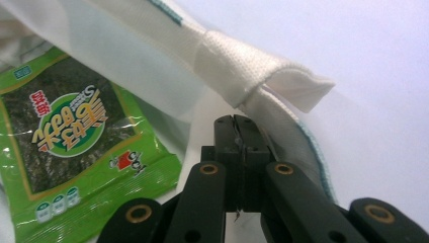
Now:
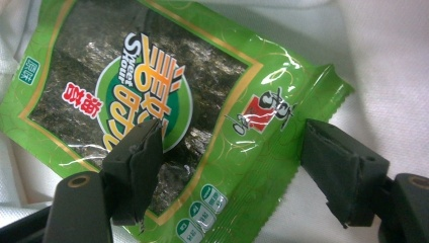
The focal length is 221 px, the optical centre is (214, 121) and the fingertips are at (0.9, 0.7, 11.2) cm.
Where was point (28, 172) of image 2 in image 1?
out of view
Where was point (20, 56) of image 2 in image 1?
[23, 60]
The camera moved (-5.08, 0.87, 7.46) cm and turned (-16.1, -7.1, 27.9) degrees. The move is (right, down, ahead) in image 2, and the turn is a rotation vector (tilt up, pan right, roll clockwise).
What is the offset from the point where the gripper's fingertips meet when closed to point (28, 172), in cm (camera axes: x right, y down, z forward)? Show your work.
Same point in image 1: out of view, so can't triangulate
Estimated depth: about 12.7 cm
Right of the camera = (x - centre x) * depth / focal length = (28 - 214) * 12.7 / 221 = -10.7 cm
Down from the camera = (y - centre y) * depth / focal length = (172 - 121) * 12.7 / 221 = 2.9 cm
From the fingertips = (right, down, depth) - fingertips = (-10.7, 2.9, 12.7) - (0.9, 0.7, 11.2) = (-11.6, 2.2, 1.5) cm
Between the fingers? no
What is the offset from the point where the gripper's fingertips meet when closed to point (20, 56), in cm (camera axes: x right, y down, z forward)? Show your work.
Same point in image 1: (23, 60)
Lens distortion: small
Corrected for the turn = (23, 60) rotated by (16.1, 7.1, -27.9) degrees = (37, 90)
Parallax in y = 90 - 56 = 34 px
Pixels from centre = 90 - 121 = -31 px
Depth = (focal length * move down - pixels from centre * move ahead) / parallax = (221 * 0.87 - (-31) * 7.46) / 34 = (192.27 - (-231.26)) / 34 = 423.53 / 34 = 12.5 cm
Right of the camera = (x - centre x) * depth / focal length = (20 - 214) * 12.5 / 221 = -11.0 cm
Down from the camera = (y - centre y) * depth / focal length = (56 - 121) * 12.5 / 221 = -3.7 cm
From the fingertips = (right, down, depth) - fingertips = (-11.0, -3.7, 12.5) - (0.9, 0.7, 11.2) = (-11.9, -4.4, 1.3) cm
Between the fingers? no
